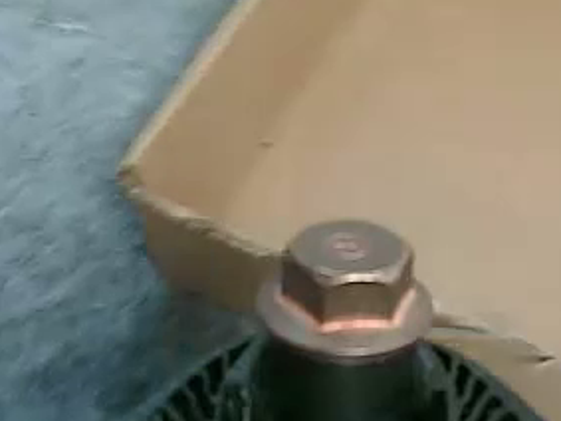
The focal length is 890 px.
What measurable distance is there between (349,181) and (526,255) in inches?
2.18

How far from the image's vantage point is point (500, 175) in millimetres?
259

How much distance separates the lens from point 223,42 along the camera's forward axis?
0.719ft

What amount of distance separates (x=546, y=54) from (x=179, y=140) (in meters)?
0.13

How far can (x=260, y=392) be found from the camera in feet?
0.37

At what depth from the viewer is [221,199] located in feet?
0.83

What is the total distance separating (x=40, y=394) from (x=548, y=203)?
0.478ft

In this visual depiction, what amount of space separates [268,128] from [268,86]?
1.7 cm

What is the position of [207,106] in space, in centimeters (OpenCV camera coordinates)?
(-1.8, -2.6, 22.4)

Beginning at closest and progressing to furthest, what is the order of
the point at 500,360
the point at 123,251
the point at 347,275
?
1. the point at 347,275
2. the point at 500,360
3. the point at 123,251

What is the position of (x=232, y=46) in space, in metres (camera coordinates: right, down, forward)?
(-0.012, -0.040, 0.223)

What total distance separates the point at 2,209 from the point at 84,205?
0.02 meters

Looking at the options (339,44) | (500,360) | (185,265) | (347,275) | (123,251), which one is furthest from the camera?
(339,44)

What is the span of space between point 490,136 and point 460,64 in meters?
0.03

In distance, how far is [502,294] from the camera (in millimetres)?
238

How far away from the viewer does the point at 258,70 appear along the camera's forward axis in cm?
24.3

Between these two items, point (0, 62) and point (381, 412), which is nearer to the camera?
point (381, 412)

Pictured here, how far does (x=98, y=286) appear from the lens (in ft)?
0.82

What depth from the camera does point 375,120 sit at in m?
0.27

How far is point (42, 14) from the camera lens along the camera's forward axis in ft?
1.01

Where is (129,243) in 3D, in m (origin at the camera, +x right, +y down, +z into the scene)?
(-0.042, 0.009, 0.257)

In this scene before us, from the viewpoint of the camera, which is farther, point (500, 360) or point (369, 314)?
point (500, 360)

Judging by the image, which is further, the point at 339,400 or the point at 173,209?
the point at 173,209
